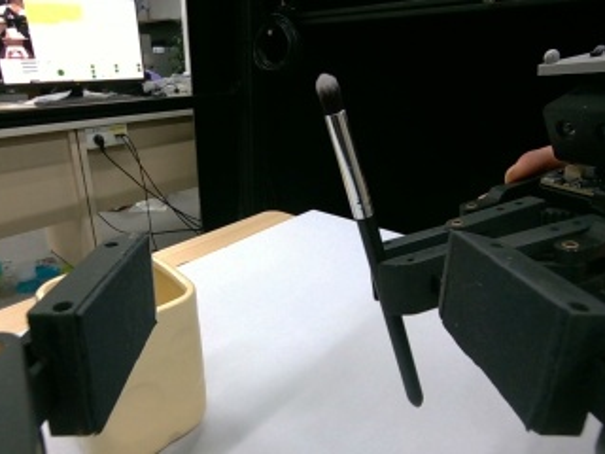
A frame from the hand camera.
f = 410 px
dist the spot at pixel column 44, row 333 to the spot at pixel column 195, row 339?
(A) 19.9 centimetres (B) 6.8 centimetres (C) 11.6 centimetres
A

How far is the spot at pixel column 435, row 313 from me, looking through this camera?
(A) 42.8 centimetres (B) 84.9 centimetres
A

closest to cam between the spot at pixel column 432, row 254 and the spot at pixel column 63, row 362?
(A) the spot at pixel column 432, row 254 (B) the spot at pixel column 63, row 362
B

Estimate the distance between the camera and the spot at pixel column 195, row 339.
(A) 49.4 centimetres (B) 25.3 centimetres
B

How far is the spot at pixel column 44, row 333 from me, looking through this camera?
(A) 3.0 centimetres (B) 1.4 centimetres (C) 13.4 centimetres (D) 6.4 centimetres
D

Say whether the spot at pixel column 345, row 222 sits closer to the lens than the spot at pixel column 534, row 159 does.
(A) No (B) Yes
A

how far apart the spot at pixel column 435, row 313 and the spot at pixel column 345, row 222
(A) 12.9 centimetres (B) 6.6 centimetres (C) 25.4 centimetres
C

